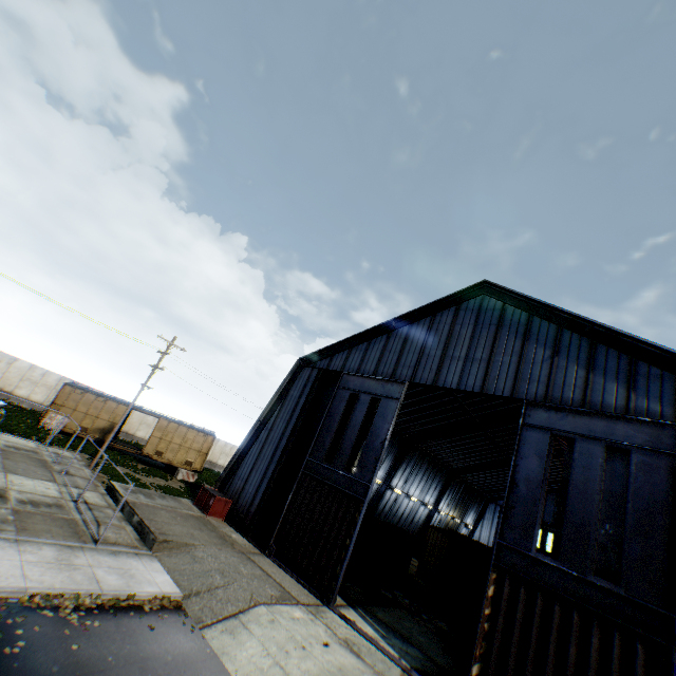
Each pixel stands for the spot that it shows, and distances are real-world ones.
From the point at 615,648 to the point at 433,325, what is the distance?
537 inches

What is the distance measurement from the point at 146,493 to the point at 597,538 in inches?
809

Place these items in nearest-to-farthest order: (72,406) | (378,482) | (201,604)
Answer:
(201,604)
(72,406)
(378,482)

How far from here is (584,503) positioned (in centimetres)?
1134

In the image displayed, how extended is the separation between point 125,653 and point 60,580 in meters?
2.95

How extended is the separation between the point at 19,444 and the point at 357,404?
766 inches

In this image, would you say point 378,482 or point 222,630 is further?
point 378,482

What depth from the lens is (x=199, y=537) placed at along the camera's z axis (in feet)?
51.3

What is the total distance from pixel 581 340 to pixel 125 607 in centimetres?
1860

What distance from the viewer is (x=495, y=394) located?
595 inches

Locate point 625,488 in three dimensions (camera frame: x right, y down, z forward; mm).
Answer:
(9427, 4930, 11070)

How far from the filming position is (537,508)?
12008mm

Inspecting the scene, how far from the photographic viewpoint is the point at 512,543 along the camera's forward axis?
11891 millimetres

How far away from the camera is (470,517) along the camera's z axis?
51.7 metres

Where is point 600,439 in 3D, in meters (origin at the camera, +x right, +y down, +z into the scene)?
(9.31, 3.61, 11.98)

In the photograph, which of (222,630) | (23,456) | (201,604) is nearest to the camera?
(222,630)

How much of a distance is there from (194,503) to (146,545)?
7027 millimetres

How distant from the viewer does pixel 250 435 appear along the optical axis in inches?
906

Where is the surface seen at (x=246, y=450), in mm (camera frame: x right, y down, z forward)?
(-6137, 7556, 22703)

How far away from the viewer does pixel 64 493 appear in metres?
15.2

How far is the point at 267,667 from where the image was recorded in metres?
9.38

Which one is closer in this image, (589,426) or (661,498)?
(661,498)
